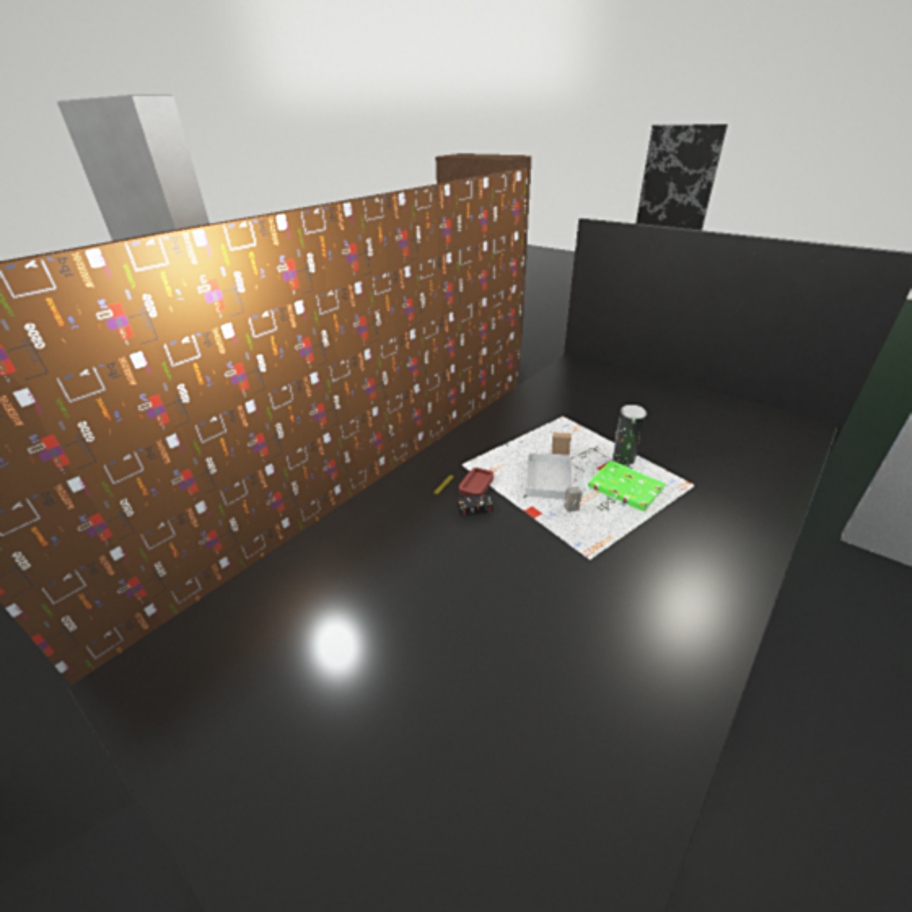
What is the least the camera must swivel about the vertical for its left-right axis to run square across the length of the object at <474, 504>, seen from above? about 82 deg
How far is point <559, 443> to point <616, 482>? about 0.161 m
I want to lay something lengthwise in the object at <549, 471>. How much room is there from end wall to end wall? about 0.129 m
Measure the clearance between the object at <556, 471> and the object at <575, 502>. about 0.018 m
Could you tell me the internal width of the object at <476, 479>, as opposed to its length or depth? about 0.037 m
